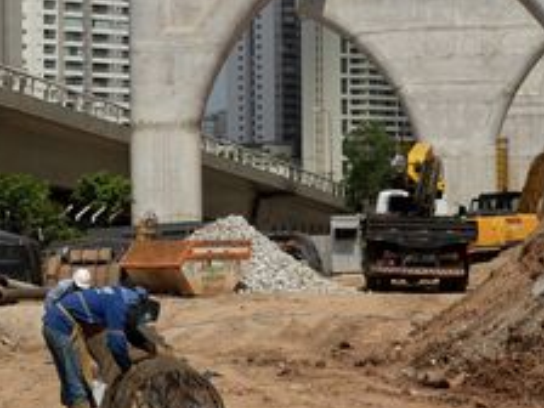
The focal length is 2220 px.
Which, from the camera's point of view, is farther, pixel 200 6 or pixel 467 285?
pixel 200 6

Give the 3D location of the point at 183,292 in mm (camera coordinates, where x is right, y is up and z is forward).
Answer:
(-1680, -1682, 42088)

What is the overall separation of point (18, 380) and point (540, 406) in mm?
5852

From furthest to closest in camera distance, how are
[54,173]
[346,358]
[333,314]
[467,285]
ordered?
[54,173] → [467,285] → [333,314] → [346,358]

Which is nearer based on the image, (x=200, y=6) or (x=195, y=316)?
(x=195, y=316)

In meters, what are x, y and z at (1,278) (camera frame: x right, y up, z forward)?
(-4.60, -1.26, 37.53)

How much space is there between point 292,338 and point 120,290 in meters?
16.2

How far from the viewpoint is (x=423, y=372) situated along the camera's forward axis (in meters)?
26.6

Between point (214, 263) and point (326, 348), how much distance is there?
34.0 feet

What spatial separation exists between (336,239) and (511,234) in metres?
7.45

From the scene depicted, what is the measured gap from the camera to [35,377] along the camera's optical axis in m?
25.2

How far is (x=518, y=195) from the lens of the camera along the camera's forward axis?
172 ft

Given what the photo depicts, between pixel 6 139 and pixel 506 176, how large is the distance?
16.2 m

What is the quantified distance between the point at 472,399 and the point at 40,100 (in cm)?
4106

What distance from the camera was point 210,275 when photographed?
4233 centimetres

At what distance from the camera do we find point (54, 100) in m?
70.1

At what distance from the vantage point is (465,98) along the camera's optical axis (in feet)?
244

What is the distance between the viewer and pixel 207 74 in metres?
59.6

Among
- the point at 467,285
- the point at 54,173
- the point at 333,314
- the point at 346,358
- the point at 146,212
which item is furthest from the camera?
the point at 54,173

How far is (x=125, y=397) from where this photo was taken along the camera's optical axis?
53.4 ft

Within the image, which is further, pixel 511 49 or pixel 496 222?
pixel 511 49

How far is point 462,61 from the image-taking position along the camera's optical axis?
7518cm

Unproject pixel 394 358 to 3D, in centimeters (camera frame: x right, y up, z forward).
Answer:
(157, -198, 2873)
